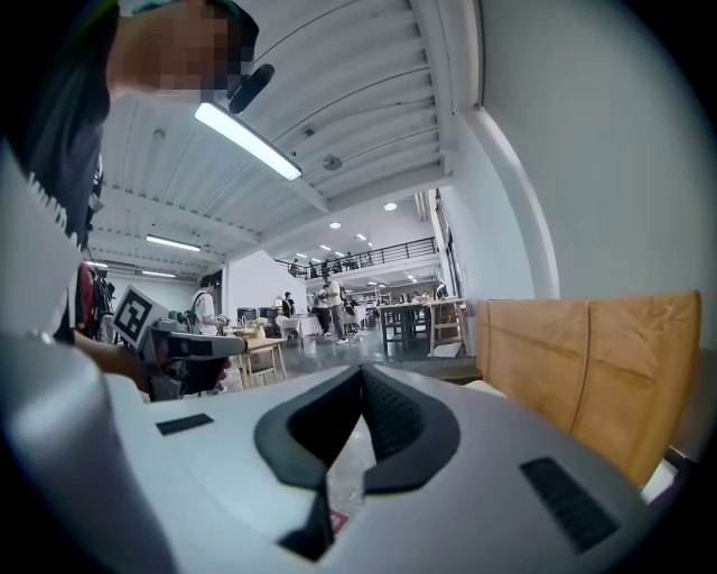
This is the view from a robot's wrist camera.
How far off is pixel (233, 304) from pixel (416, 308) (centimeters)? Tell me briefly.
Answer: The real-world distance between pixel (416, 308) and pixel (233, 304) is approximately 466.9 centimeters.
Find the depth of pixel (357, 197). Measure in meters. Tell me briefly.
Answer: From where the picture was taken, pixel (357, 197) is about 2.492 meters away.
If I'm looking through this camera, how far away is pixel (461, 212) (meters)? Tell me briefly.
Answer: The estimated depth of pixel (461, 212) from the camera is 2.097 meters.
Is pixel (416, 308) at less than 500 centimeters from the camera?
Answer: yes
